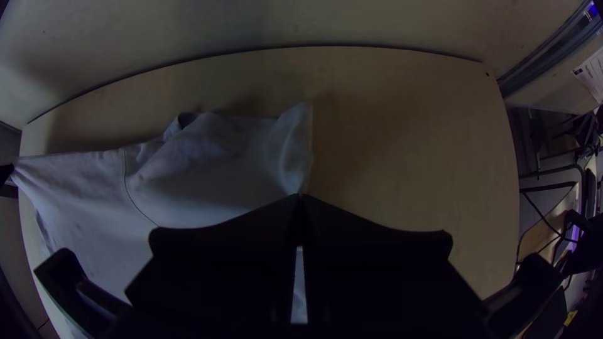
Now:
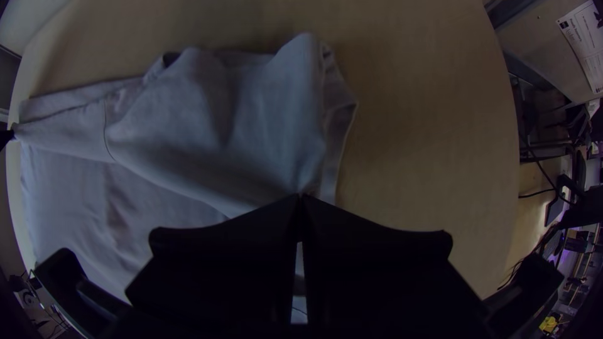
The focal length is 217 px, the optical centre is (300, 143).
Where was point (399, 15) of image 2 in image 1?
[410, 193]
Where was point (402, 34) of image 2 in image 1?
[409, 220]
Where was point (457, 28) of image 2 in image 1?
[473, 172]
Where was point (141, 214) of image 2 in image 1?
out of view
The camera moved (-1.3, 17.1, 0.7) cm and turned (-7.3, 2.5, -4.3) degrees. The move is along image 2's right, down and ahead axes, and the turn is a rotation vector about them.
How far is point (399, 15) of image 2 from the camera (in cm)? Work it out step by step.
In image 1: (410, 193)
Lens distortion: too large to triangulate
Depth by eye ≈ 18.7 cm
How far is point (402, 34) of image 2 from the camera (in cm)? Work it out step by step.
In image 1: (409, 220)
Lens distortion: too large to triangulate
Depth by eye ≈ 18.5 cm
